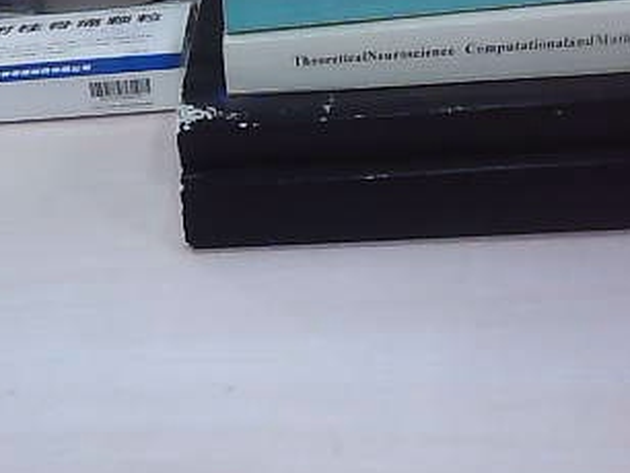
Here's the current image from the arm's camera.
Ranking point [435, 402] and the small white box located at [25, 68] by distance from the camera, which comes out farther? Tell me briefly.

The small white box located at [25, 68] is the more distant one.

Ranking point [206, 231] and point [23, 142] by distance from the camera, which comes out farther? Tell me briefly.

Point [23, 142] is the more distant one.

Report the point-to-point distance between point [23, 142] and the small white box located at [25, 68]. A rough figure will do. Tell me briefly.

About 4 cm apart.

